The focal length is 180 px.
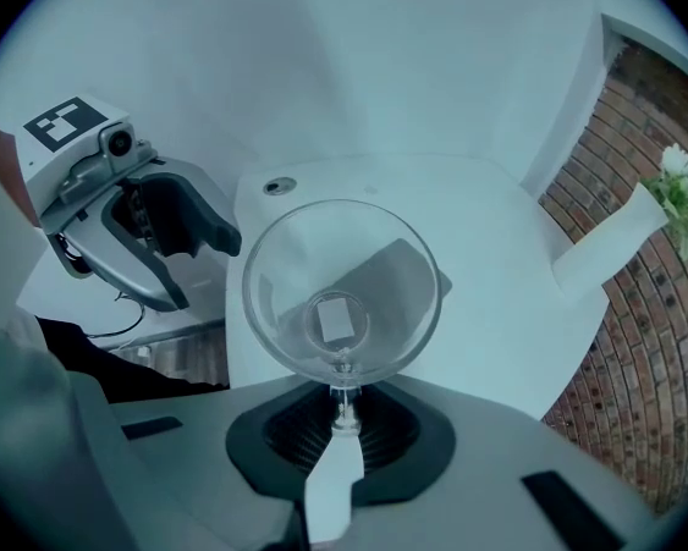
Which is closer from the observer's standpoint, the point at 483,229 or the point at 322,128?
the point at 483,229

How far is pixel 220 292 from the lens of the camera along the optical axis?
72.1 cm

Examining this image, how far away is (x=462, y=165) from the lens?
398 mm

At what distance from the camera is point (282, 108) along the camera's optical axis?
0.283 m

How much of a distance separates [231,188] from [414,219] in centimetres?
43.2

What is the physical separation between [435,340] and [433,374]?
0.034 metres

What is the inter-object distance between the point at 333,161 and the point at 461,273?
32.3 cm

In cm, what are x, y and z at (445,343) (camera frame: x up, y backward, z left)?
(-7.1, -16.9, -10.3)

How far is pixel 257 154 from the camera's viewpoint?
349mm

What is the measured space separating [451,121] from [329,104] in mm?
326

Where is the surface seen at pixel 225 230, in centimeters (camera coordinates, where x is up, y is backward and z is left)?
(2.7, -9.9, 7.2)

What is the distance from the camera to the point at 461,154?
1.461 feet

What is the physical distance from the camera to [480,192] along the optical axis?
33.3 centimetres

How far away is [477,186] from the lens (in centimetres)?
34.6

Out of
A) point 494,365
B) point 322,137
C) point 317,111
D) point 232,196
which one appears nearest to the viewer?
point 494,365

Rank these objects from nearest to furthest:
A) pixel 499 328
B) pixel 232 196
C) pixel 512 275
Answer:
pixel 499 328 → pixel 512 275 → pixel 232 196

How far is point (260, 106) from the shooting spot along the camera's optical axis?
0.269 m

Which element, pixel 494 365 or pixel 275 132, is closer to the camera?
pixel 494 365

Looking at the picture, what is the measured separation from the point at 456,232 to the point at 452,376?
0.207m

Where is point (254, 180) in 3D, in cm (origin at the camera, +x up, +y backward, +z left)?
(18.3, -31.3, 17.3)

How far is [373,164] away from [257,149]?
260 mm

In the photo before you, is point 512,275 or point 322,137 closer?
point 512,275

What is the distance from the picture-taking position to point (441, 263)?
0.728 ft
